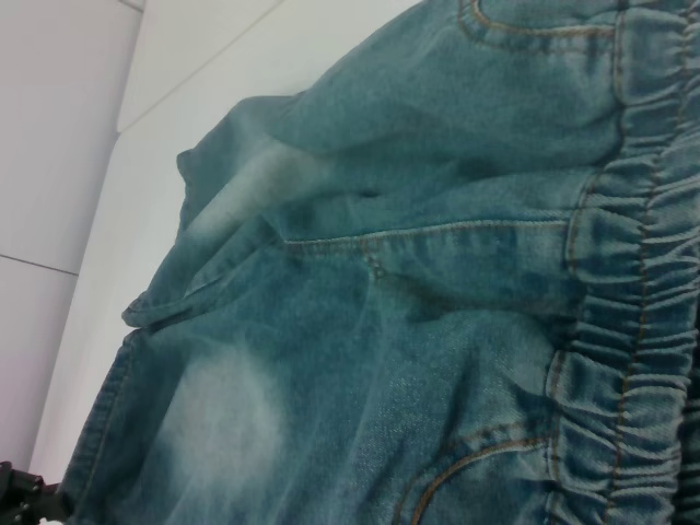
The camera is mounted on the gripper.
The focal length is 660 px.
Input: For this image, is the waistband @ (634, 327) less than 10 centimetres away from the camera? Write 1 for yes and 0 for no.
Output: 0
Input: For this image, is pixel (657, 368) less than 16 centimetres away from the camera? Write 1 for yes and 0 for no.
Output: 0
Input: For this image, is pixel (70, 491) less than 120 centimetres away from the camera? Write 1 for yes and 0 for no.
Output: 1
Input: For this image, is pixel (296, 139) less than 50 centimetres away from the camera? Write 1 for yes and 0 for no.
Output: 1
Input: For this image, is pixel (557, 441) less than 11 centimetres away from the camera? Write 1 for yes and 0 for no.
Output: 0
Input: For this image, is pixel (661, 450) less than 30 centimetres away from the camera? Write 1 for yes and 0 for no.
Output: 1
